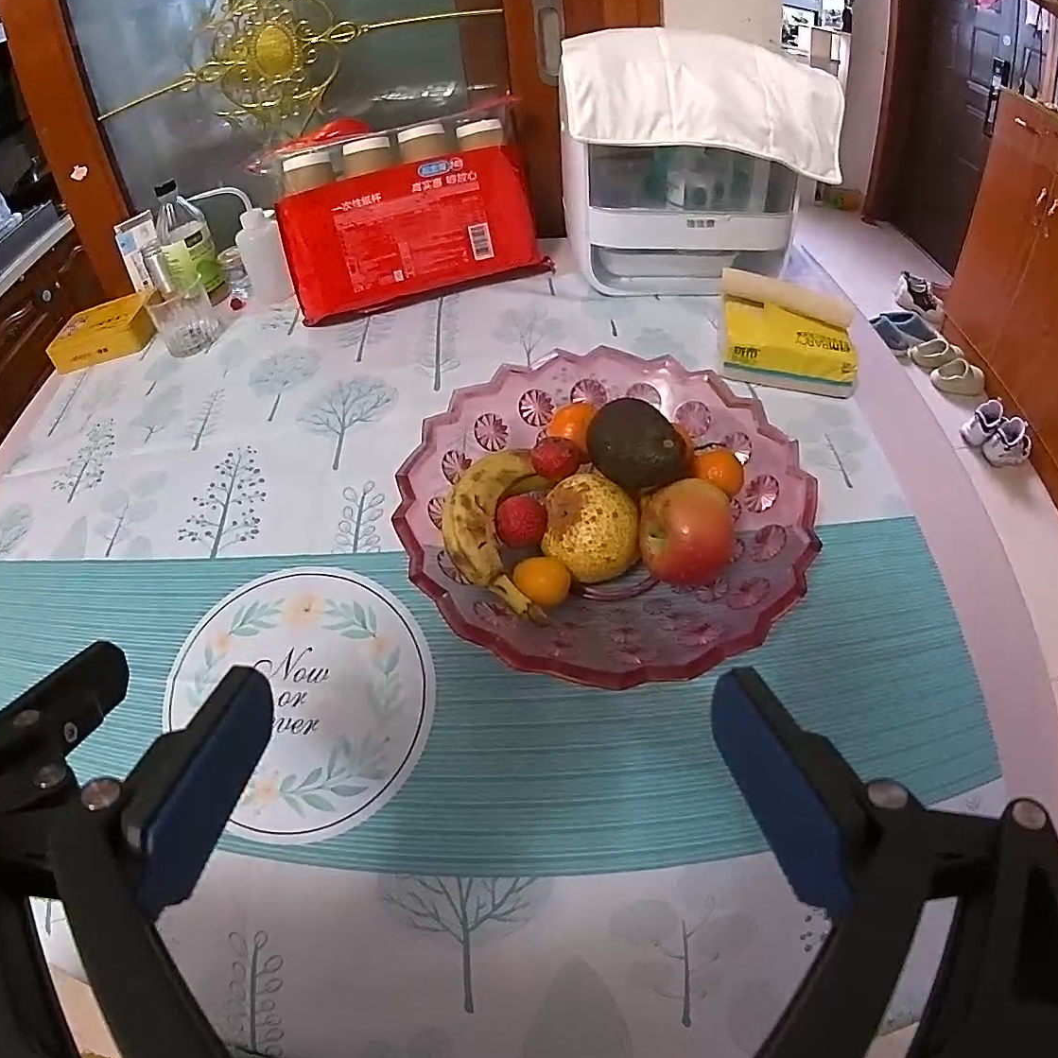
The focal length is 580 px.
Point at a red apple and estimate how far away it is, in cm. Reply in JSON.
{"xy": [686, 521], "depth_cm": 33.0}
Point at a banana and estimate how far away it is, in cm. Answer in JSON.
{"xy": [471, 504], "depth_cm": 36.4}
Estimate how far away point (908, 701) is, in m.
0.303
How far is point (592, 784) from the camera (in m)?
0.308
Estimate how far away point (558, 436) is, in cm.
41.6
